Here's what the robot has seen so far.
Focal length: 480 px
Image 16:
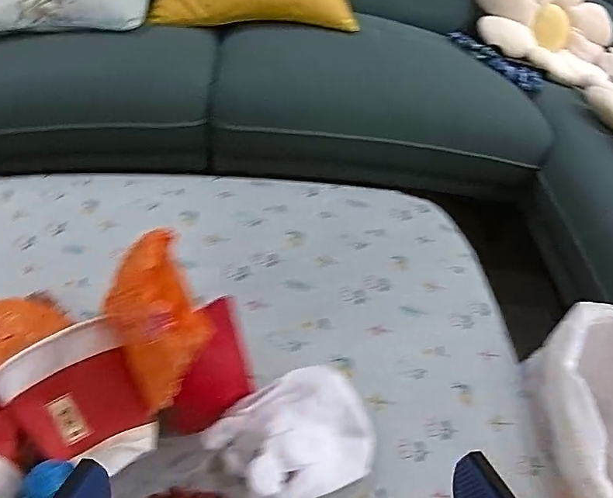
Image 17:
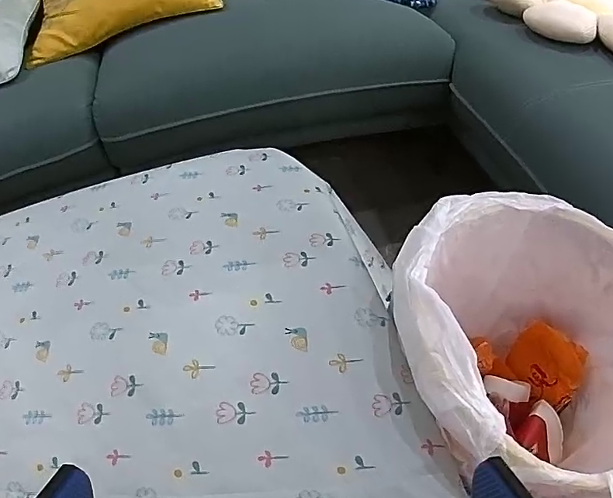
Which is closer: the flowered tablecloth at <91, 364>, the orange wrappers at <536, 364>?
The flowered tablecloth.
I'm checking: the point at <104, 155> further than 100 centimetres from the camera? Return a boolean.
False
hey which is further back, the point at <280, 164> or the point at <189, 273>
The point at <280, 164>.
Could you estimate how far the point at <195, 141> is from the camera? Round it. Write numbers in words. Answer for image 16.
Eighty-four centimetres.
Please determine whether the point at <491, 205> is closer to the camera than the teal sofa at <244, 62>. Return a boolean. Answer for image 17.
True
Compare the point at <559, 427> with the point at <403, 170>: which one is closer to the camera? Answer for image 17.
The point at <559, 427>.
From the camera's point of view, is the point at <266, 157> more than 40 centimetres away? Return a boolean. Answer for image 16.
True
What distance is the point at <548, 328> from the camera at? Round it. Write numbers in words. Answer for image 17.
Forty-two centimetres.
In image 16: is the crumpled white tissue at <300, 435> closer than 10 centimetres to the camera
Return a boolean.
False
